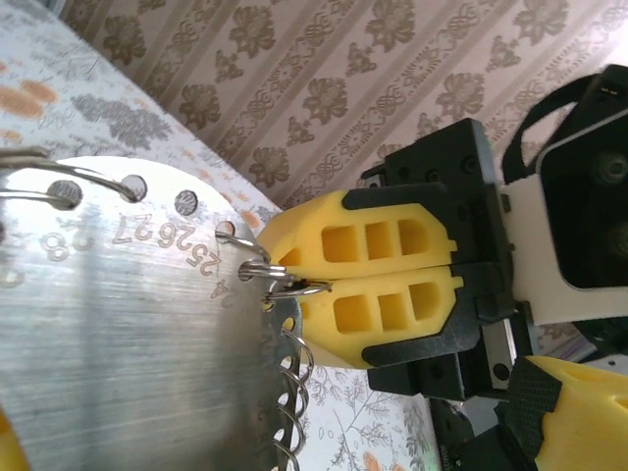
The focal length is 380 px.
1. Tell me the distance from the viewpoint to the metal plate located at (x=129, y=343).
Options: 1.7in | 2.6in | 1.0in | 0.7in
2.6in
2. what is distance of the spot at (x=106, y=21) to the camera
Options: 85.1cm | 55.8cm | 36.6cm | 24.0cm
55.8cm
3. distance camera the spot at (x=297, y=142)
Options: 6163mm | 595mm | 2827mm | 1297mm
595mm
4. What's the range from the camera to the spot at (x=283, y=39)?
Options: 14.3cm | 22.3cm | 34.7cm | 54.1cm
54.1cm
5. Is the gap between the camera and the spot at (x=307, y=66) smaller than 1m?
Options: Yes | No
Yes
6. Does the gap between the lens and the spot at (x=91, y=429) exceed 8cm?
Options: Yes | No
No
